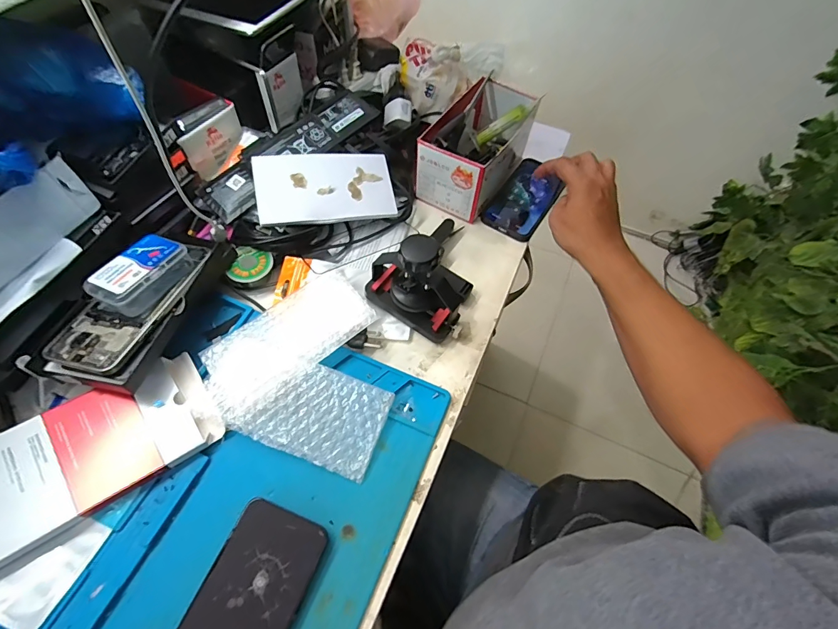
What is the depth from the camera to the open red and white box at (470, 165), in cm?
56.4
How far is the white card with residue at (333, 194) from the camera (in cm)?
50.5
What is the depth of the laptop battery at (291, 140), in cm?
52.0
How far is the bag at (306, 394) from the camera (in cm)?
40.9
